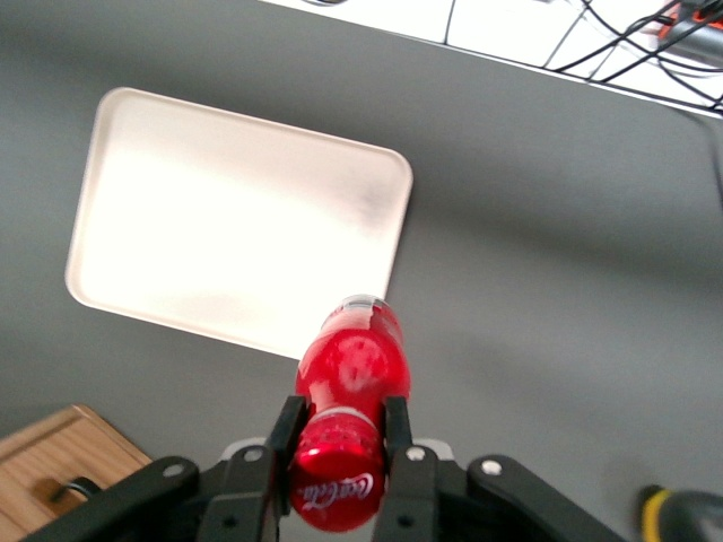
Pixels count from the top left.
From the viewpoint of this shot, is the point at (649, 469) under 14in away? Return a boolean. false
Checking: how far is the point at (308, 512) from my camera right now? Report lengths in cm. 11.4cm
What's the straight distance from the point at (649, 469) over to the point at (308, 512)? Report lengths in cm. 58.2cm
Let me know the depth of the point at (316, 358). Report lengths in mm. 163mm
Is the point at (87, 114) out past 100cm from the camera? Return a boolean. false
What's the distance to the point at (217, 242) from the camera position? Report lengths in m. 0.524m
